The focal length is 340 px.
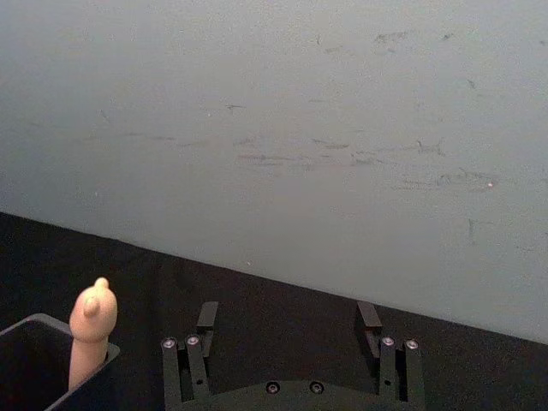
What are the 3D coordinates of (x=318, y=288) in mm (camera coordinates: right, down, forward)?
(59, 107, 431)

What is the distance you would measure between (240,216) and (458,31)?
30.7cm

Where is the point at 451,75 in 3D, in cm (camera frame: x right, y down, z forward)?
(16.3, -11.8, 30.4)

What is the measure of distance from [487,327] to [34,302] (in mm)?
514

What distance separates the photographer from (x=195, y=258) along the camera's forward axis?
503 millimetres

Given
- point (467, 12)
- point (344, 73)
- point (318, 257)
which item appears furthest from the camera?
point (318, 257)

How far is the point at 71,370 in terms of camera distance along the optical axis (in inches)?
5.56

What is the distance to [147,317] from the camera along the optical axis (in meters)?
0.370

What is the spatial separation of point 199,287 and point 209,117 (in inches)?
8.41

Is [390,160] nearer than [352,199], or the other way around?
[390,160]

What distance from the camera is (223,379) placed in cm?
29.6

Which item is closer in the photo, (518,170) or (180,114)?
(518,170)

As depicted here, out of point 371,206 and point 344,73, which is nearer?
point 344,73

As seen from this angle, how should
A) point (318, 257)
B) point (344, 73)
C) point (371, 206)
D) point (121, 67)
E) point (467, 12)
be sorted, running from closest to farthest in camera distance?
point (467, 12), point (344, 73), point (371, 206), point (318, 257), point (121, 67)

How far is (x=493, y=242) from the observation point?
33.1 centimetres

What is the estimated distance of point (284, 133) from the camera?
388mm

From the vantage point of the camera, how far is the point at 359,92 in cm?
34.1

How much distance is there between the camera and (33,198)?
24.85 inches

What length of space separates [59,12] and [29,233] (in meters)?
0.362

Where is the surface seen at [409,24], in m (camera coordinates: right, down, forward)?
(0.125, -0.166, 0.305)

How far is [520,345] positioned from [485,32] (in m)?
0.294

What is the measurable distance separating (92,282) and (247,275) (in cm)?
20.0

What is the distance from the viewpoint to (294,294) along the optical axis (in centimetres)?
40.5
